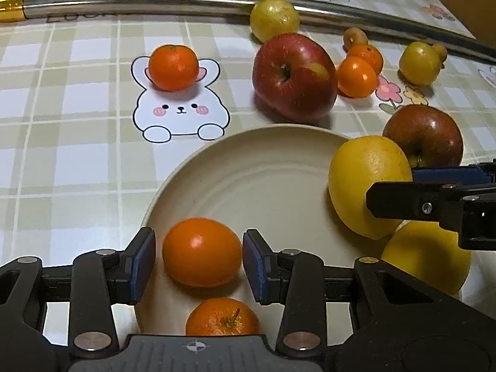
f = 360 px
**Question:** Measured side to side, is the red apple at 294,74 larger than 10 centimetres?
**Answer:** Nope

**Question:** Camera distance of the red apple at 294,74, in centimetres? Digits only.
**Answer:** 22.9

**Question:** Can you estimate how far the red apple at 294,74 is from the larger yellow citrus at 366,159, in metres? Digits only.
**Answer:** 0.081

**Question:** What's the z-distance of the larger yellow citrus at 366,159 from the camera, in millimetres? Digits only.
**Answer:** 177

